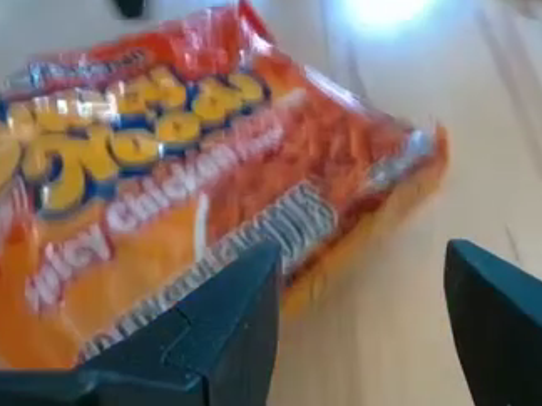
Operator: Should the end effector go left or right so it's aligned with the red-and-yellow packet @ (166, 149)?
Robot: Relative to the end effector, the red-and-yellow packet @ (166, 149) falls on the left.
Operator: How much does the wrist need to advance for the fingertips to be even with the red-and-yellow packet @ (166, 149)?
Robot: Only counting the approach direction, the red-and-yellow packet @ (166, 149) is forward of the fingertip plane by 7.5 cm.
